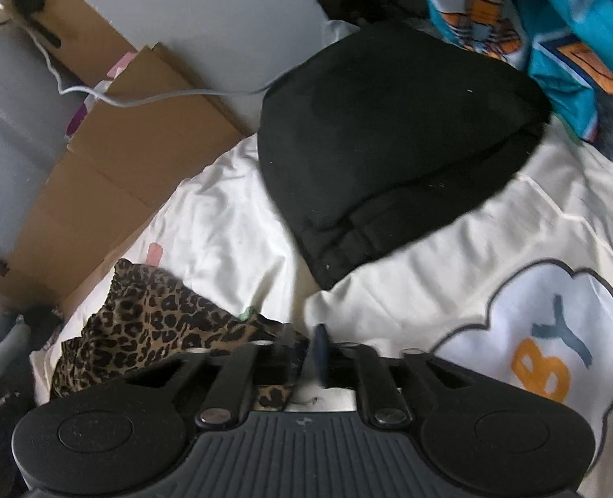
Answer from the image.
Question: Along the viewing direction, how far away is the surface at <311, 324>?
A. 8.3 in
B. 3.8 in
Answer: A. 8.3 in

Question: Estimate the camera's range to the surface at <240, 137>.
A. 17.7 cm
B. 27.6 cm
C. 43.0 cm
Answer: C. 43.0 cm

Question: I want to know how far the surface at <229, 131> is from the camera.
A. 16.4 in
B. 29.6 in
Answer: A. 16.4 in

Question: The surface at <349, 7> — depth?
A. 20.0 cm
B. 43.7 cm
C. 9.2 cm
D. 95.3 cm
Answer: B. 43.7 cm

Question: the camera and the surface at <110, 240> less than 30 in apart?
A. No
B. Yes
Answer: B. Yes

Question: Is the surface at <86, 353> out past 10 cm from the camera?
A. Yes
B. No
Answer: A. Yes

